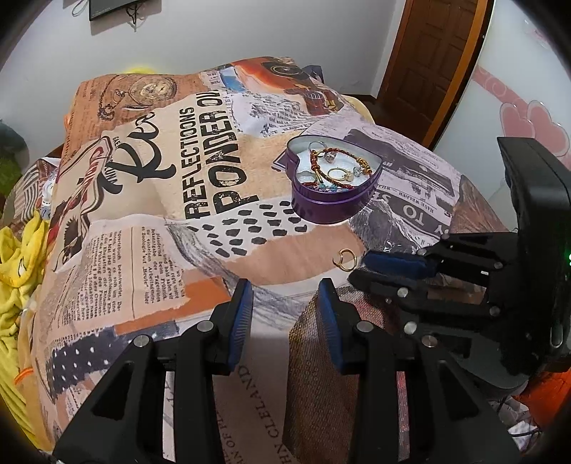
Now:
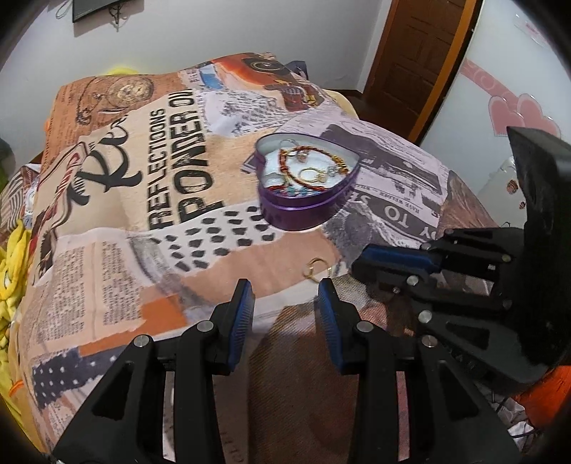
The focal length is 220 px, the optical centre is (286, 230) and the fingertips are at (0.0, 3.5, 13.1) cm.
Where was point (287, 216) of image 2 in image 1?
[318, 210]
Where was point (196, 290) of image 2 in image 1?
[236, 273]
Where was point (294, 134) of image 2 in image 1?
[320, 137]
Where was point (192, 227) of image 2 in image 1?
[229, 217]
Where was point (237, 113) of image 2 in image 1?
[264, 115]
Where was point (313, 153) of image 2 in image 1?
[340, 155]
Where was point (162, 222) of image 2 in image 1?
[198, 212]
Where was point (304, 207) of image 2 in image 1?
[335, 202]
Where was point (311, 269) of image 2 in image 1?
[341, 258]
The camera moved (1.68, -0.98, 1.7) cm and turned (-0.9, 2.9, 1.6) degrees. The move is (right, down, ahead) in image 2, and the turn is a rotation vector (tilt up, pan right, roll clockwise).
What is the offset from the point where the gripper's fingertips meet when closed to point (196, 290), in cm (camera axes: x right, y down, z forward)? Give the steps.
Match in image 1: (236, 273)
Lens distortion: too large to triangulate
Depth ≈ 12.7 cm
Right of the camera ≈ -5.7 cm
Down from the camera ≈ 3.8 cm
Offset = (right, down, depth) - fingertips = (-5.7, 3.8, 12.7) - (0.0, 3.5, 13.1) = (-5.7, 0.3, -0.4) cm
Between the fingers? no
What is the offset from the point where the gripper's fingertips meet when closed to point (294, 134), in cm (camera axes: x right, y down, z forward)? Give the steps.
Match in image 1: (320, 137)
Lens distortion: too large to triangulate
Depth ≈ 21.2 cm
Right of the camera ≈ 0.8 cm
Down from the camera ≈ -9.8 cm
Offset = (right, down, depth) - fingertips = (0.8, -9.8, 21.2) - (0.0, 3.5, 13.1) = (0.8, -13.3, 8.1) cm
Between the fingers? no
